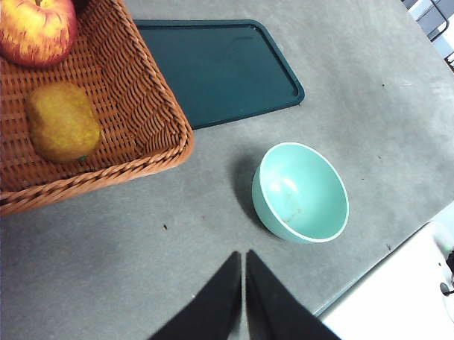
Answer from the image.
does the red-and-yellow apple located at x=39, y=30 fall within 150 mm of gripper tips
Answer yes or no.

No

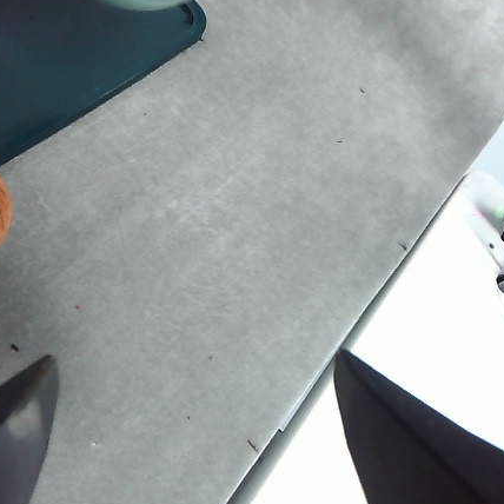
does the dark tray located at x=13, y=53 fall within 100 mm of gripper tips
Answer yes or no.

No

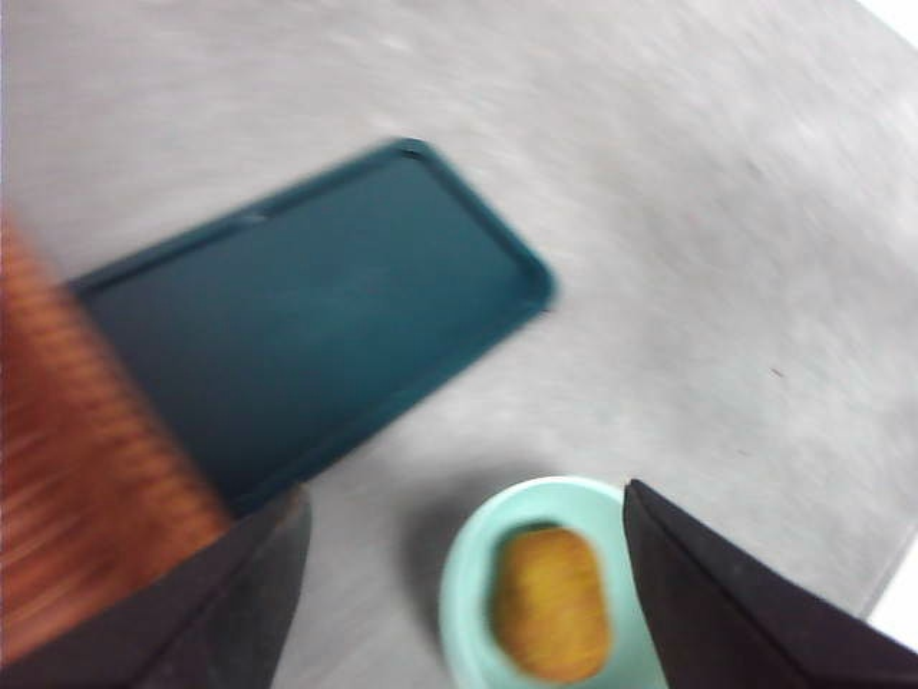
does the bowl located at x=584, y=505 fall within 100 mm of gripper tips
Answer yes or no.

No

